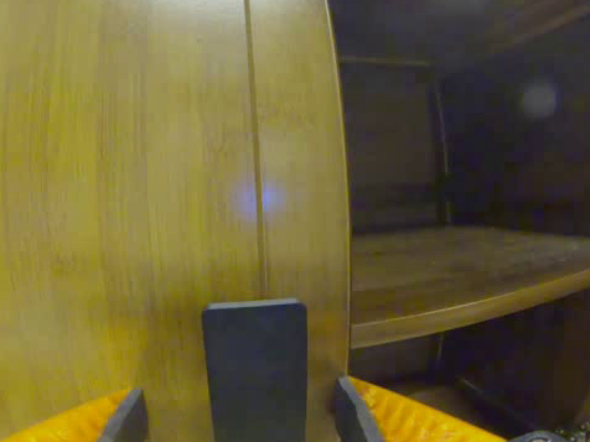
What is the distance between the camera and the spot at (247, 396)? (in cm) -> Around 11.9cm
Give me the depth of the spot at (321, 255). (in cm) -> Around 13.0cm
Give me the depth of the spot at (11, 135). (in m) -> Around 0.107m
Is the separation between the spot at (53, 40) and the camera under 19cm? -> Yes
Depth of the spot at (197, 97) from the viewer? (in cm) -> Around 12.1cm
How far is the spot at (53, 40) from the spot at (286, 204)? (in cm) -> Around 10.7cm
